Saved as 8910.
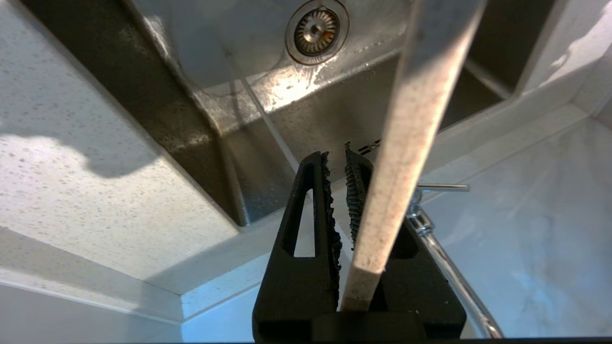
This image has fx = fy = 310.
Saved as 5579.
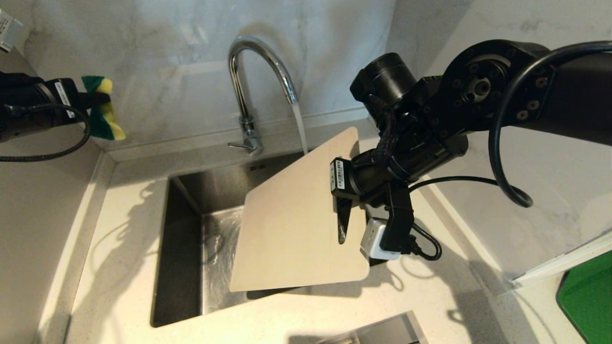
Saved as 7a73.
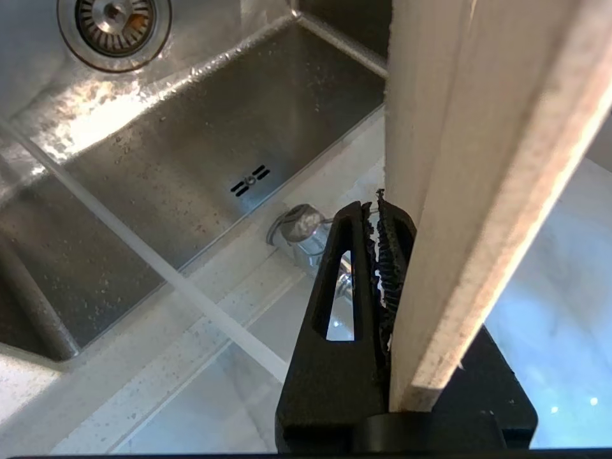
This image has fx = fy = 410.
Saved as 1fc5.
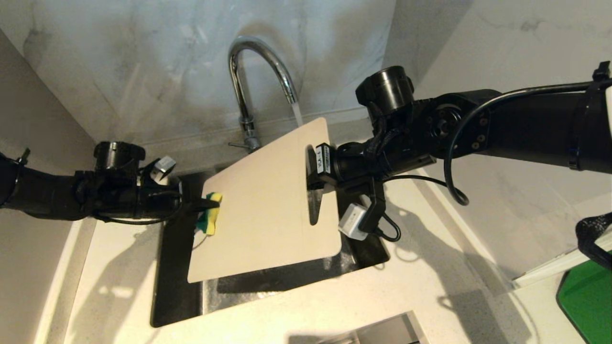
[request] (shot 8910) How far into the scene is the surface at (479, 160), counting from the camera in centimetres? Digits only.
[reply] 57.7
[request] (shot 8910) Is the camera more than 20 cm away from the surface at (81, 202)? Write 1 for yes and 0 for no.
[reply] 1
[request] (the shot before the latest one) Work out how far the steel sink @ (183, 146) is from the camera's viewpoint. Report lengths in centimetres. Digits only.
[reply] 49.8
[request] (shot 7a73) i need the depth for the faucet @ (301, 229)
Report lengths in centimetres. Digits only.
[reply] 43.2
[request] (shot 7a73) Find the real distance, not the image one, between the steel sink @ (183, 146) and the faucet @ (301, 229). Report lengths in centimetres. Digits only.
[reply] 18.3
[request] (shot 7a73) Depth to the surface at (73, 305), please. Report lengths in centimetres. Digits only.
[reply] 42.0
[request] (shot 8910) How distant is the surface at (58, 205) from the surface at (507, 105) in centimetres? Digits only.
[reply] 63.4
